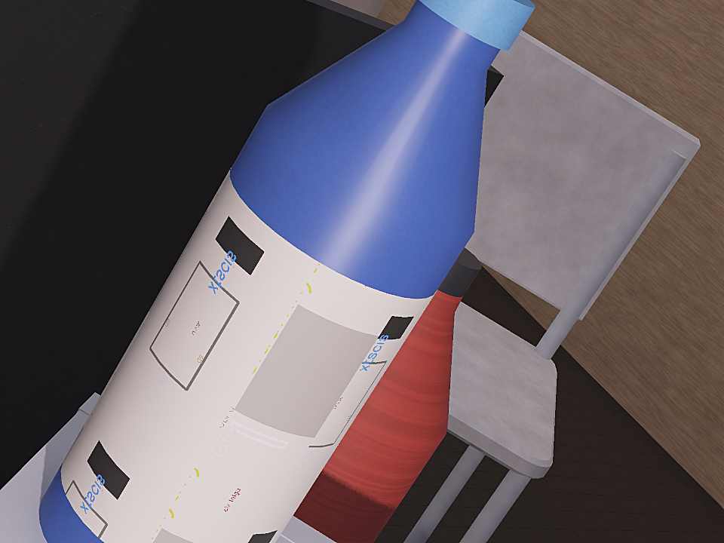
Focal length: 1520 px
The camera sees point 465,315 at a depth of 223.8cm.
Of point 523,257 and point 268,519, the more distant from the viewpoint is point 523,257.
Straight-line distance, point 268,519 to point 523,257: 182.6cm.
